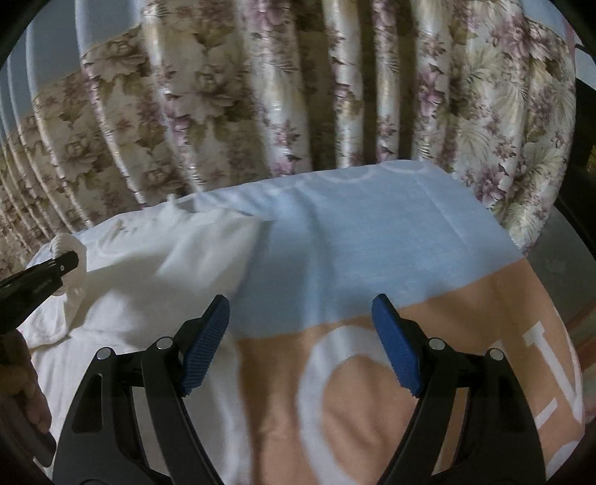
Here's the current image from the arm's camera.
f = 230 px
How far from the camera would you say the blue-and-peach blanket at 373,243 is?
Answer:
That's 8.9 inches.
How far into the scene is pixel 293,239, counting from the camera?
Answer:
That's 9.6 inches.
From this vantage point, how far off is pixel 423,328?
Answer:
I'd estimate 6.1 inches.
